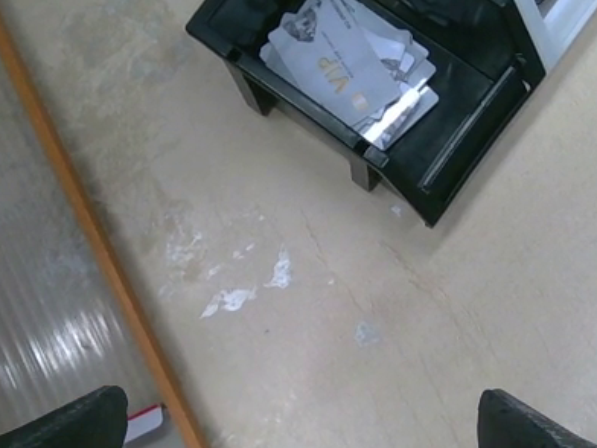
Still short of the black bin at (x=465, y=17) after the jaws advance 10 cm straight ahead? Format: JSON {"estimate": true}
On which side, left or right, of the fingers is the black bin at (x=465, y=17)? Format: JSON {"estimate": "right"}
